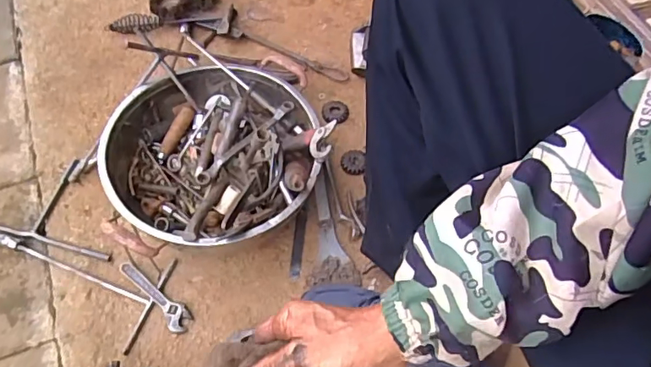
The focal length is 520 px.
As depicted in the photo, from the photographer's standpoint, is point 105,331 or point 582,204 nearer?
point 582,204

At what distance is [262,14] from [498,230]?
0.933 metres

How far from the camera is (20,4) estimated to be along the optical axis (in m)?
1.226

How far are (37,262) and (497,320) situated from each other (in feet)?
2.515

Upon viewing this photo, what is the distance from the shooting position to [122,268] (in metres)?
0.818

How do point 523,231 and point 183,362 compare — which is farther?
point 183,362

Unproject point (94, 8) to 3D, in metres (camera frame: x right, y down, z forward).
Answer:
(-0.535, -0.404, 1.204)

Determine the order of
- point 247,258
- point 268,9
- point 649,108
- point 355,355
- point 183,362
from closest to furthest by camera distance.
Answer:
point 649,108 < point 355,355 < point 183,362 < point 247,258 < point 268,9

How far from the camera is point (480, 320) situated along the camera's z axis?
0.346 m

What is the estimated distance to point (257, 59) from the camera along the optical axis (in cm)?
106.4

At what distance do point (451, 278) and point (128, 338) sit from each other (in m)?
0.590

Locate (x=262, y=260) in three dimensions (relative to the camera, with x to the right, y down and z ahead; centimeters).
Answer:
(-10.1, 12.2, 83.4)

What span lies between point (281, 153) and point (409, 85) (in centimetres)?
39.9

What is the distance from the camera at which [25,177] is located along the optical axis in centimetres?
95.2

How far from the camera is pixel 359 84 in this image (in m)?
1.021

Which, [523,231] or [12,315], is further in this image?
[12,315]

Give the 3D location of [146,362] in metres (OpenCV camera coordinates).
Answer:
(-0.260, 0.260, 0.756)

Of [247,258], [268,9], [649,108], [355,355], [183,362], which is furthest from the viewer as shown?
[268,9]

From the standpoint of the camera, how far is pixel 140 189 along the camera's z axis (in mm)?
828

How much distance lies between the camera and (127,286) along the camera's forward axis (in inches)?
32.07

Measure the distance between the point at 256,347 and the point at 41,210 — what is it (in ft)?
2.108

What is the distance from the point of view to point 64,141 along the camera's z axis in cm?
98.3

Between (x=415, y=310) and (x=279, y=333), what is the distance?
0.391ft
